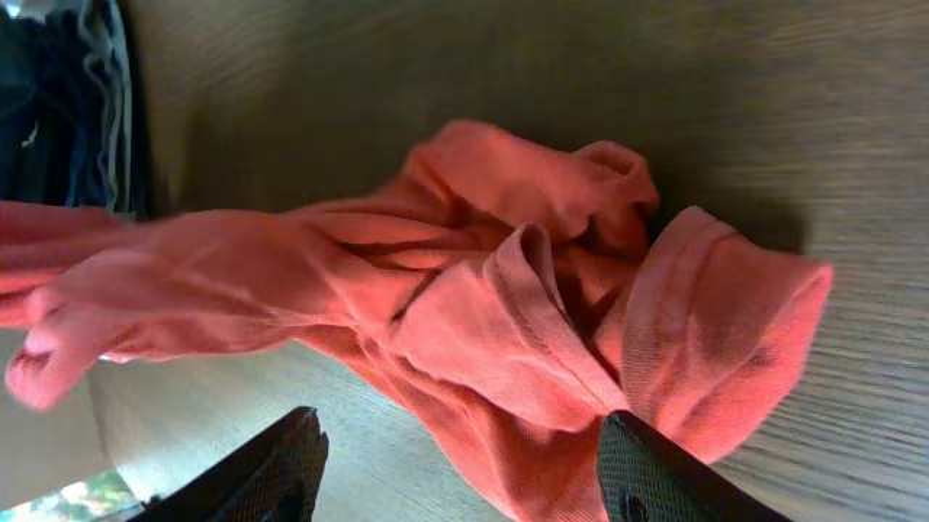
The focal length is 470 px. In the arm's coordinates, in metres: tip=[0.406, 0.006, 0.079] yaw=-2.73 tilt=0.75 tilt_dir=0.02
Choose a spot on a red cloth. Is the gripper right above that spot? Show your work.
Red cloth: at (479, 283)
Where the gripper would land: (577, 361)
Gap right in the picture ≈ -0.031 m
Gap up in the picture ≈ 0.020 m
Picture right, in the arm's axes = (cos(yaw), sin(yaw)) = (cos(-2.73), sin(-2.73)) = (-0.916, -0.400)
Picture up, in the arm's axes = (-sin(yaw), cos(yaw)) = (0.400, -0.916)
Move = gap right * picture right + gap up * picture up = -0.031 * (-0.916, -0.400) + 0.020 * (0.400, -0.916) = (0.036, -0.006) m
Goal = tip + move = (0.406, 0.006) + (0.036, -0.006) = (0.442, 0.000) m
Distance to move = sqrt(0.036^2 + (-0.006)^2) = 0.036 m
Lined up (within 0.02 m)? 0.036 >= 0.02, so no
